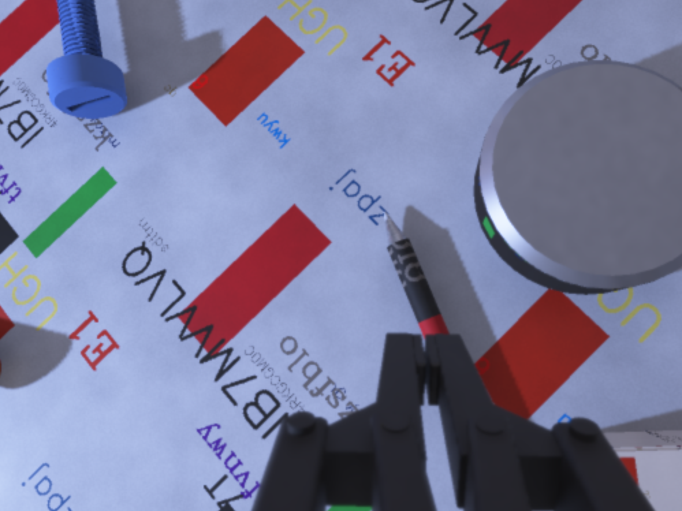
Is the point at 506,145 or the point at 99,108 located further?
the point at 99,108

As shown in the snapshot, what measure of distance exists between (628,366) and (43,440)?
0.245 meters

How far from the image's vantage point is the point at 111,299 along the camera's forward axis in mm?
228

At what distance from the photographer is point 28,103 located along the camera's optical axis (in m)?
0.253

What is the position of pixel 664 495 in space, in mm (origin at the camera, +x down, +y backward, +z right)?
(78, -154, 105)

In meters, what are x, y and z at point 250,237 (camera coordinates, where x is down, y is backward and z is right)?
(-0.008, -0.221, -0.039)

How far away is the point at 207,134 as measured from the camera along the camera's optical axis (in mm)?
233

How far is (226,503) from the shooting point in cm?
20.5

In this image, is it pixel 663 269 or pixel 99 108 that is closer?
pixel 663 269

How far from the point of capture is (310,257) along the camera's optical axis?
214 millimetres

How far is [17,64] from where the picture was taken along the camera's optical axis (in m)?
0.258

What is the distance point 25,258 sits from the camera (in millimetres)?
239

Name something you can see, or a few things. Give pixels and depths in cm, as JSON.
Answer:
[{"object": "bolt", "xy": [81, 71], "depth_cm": 21.6}, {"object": "can", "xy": [600, 178], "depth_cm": 16.3}]

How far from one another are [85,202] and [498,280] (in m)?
0.191

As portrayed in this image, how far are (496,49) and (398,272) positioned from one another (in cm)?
11.0

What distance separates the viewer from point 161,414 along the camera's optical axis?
0.708 ft

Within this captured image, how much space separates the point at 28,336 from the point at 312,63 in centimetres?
17.9
